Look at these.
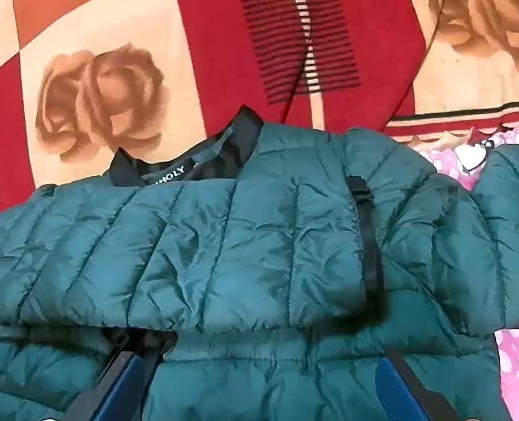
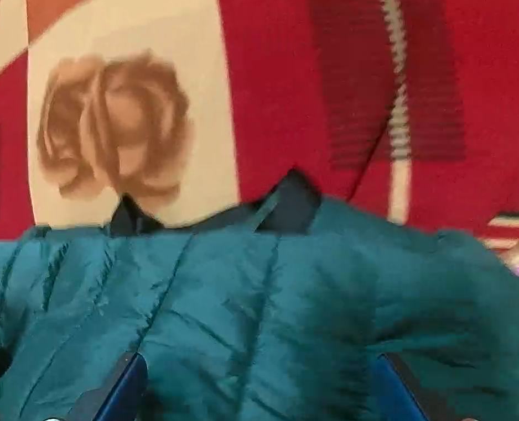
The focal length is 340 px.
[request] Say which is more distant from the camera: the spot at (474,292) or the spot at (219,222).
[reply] the spot at (219,222)
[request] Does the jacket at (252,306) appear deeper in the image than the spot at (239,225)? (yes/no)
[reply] no
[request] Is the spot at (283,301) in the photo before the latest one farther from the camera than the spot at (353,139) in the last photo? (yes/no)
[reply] no
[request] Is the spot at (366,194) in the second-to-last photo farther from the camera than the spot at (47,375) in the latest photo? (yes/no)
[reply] yes
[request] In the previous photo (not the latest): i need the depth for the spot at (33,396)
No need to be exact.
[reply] 6 inches
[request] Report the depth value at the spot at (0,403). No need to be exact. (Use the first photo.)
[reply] 6 inches
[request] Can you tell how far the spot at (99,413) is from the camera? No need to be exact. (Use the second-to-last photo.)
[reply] 3 inches
